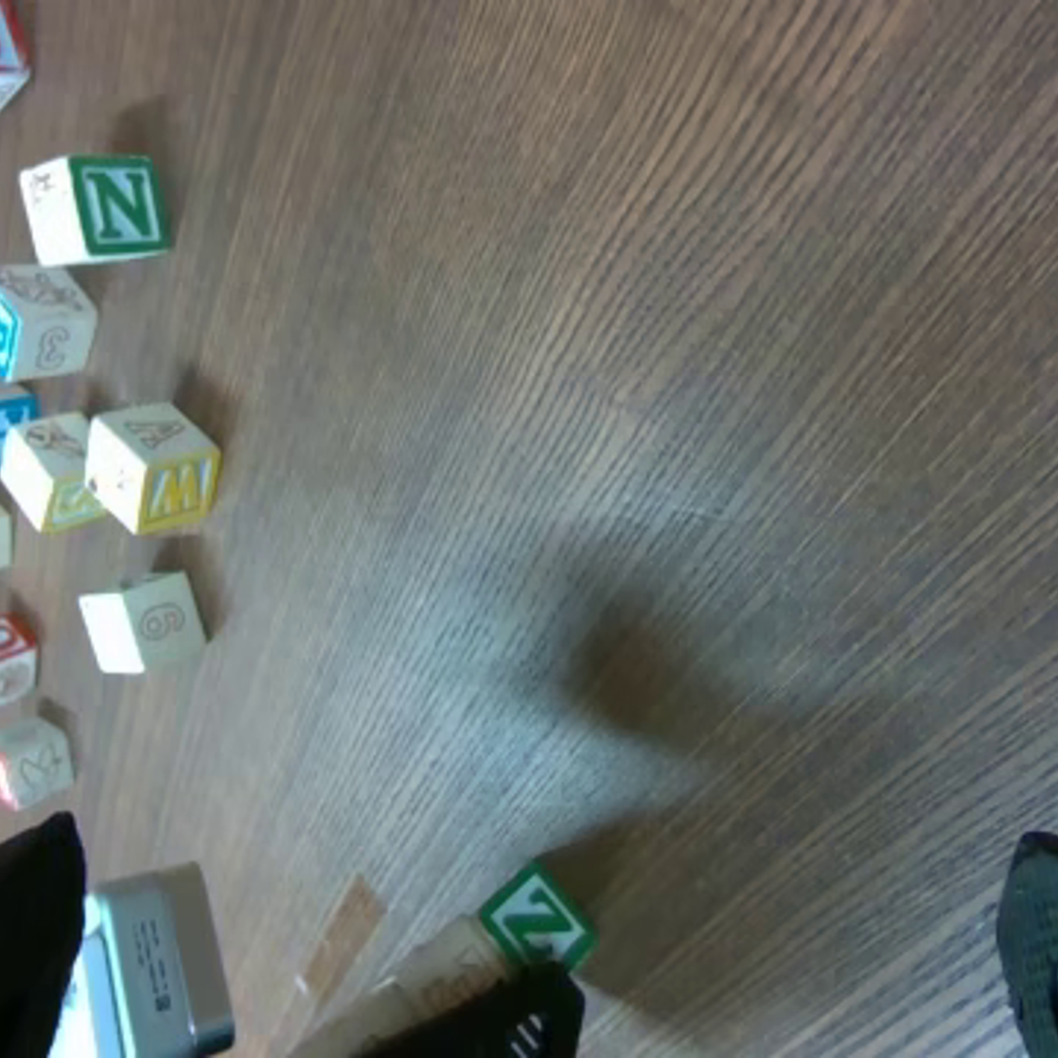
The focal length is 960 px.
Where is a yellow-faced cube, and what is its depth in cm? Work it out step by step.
Position in the image: (151, 471)
Opposite edges: (86, 468), (218, 468)
Size in pixels = 218 − 86 = 132 px
Physical size ≈ 4.3 cm
Depth = focal length × physical size ÷ size in pixels = 960 × 4.3 ÷ 132 = 31.3 cm
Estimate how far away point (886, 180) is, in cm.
17.8
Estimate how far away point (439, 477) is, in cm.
26.7
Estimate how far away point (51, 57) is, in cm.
32.3
